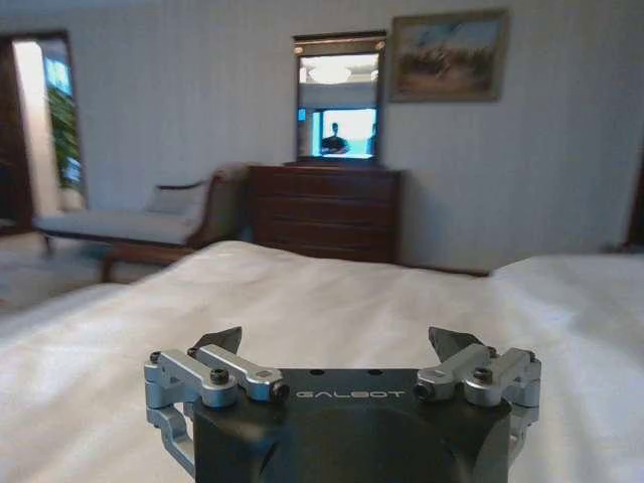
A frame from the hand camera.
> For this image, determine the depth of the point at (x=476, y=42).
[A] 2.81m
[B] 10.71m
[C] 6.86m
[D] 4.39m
[A] 2.81m
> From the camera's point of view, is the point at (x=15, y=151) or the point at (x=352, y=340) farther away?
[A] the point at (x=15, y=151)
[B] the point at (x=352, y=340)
[A] the point at (x=15, y=151)
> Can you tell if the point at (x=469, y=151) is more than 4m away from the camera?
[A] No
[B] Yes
[A] No
